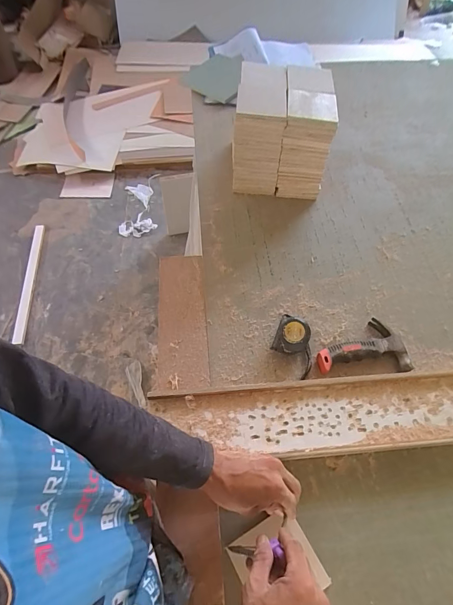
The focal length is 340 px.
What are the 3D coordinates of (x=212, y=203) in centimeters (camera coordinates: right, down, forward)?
(-3.2, -23.1, 78.7)

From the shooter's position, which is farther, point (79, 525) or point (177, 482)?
point (177, 482)

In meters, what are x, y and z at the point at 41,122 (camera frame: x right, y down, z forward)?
(-1.124, -1.093, 2.037)

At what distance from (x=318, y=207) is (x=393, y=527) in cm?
61.7

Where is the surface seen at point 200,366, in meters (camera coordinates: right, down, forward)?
(-0.046, 0.111, 0.589)

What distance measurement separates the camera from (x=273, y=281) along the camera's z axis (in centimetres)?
67.9

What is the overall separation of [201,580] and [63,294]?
4.599 ft

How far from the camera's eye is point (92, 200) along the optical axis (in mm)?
1836

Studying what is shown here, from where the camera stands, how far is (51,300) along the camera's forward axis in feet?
5.080

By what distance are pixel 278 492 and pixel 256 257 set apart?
17.43 inches

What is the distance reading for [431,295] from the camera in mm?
665

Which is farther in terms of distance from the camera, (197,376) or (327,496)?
(197,376)

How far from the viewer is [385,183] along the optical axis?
81.6cm

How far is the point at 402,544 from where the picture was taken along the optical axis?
18.21 inches

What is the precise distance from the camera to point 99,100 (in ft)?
6.239

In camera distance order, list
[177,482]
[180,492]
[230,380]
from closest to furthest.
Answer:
[177,482] < [180,492] < [230,380]

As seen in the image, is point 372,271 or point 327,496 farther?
point 372,271

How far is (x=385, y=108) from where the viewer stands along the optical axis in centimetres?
93.4

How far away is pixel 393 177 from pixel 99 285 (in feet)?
4.148

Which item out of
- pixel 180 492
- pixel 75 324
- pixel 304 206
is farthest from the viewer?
pixel 75 324

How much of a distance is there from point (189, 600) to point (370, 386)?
0.392m

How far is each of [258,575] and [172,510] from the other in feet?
0.525

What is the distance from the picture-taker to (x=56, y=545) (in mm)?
284
